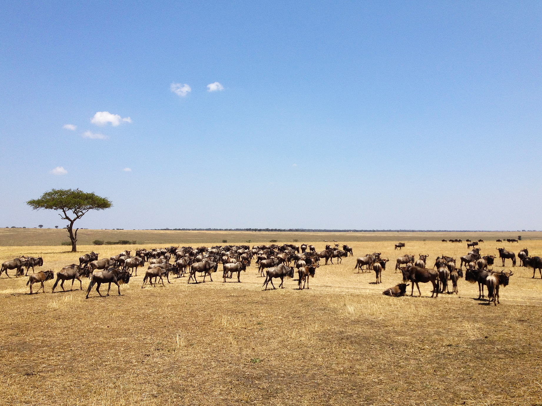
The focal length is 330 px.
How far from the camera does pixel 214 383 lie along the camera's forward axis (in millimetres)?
7844

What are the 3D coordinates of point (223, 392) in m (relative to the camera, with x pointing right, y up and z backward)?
(-1.09, -4.34, -7.46)

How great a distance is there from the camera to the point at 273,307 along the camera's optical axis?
15704 millimetres

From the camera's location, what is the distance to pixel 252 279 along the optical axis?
2550cm

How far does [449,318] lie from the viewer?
1313 centimetres

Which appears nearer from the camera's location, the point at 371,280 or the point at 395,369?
the point at 395,369

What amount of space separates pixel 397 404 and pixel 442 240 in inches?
3094

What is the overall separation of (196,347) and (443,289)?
49.7 feet

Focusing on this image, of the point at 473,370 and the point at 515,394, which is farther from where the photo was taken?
the point at 473,370

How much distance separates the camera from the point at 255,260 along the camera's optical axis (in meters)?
40.7

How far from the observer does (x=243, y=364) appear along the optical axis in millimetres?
9047

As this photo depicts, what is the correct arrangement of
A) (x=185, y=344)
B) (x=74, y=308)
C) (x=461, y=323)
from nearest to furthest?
(x=185, y=344)
(x=461, y=323)
(x=74, y=308)

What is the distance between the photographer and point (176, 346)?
1028 centimetres

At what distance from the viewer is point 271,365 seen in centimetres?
891

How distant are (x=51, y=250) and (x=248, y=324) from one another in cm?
5390

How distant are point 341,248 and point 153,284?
4380 cm

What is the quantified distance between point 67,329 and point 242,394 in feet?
27.5

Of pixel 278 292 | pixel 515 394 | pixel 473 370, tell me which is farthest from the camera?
pixel 278 292

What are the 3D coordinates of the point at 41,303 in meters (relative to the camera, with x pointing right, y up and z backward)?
(-11.62, -5.09, -16.55)

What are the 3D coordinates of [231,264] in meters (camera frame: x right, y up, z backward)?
(-3.04, -4.72, -24.91)

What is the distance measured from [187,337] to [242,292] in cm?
863

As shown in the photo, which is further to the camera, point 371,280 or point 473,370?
point 371,280

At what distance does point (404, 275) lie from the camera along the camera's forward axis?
19818mm
